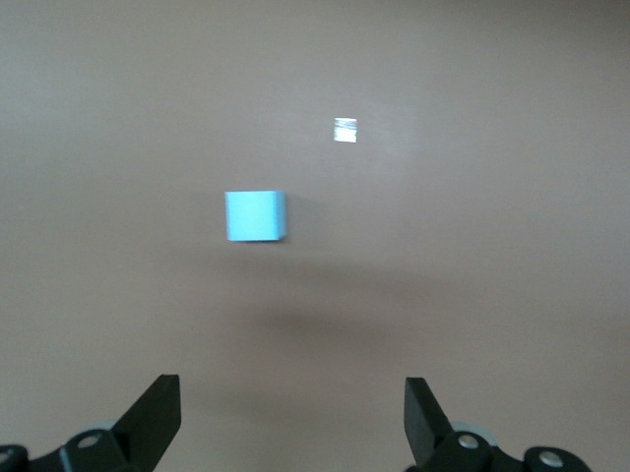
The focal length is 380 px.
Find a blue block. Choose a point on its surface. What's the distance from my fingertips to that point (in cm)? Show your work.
Where the fingertips would meet: at (294, 384), depth ≈ 16.4 cm
Blue block: at (254, 213), depth ≈ 46.4 cm
Ahead = object depth − fingertip depth = 46.4 − 16.4 = 30.0 cm
Right of the fingertips ≈ -6.7 cm
Down from the fingertips ≈ -9.4 cm
Straight-line distance = √(ahead² + right² + down²) = √(30.0² + (-6.7)² + (-9.4)²) = 32.1 cm
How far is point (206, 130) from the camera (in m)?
0.511
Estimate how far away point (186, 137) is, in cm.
51.5
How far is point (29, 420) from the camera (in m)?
0.598
